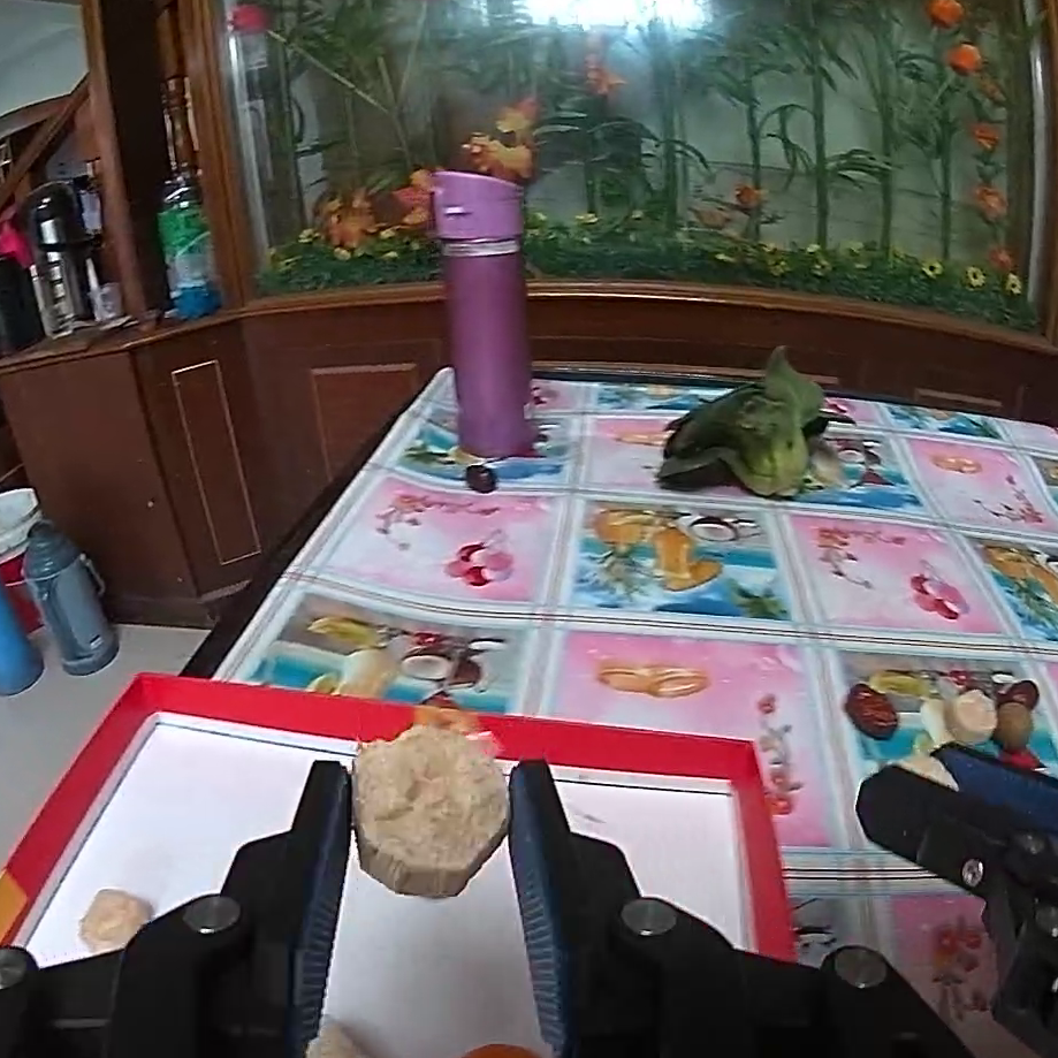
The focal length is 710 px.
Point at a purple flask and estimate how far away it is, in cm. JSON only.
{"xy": [473, 207], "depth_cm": 43.4}
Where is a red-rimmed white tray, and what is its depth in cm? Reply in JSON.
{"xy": [191, 769], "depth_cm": 28.2}
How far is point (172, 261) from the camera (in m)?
1.26
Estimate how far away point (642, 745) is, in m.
0.26
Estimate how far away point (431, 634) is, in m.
0.37
